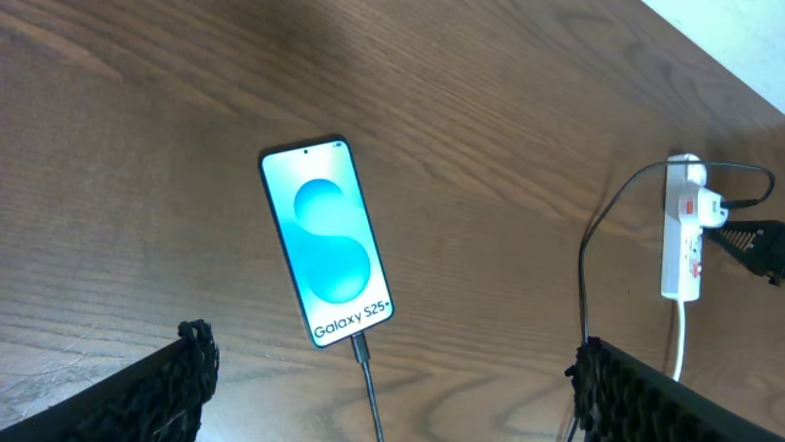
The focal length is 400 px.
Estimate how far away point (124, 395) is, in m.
0.070
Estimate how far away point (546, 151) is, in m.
0.454
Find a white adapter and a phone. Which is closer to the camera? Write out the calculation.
White adapter: at (696, 213), depth ~ 51.3 cm
Phone: at (307, 167), depth ~ 31.1 cm
Compare the depths: 31.1 < 51.3
Answer: phone
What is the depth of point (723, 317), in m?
0.629
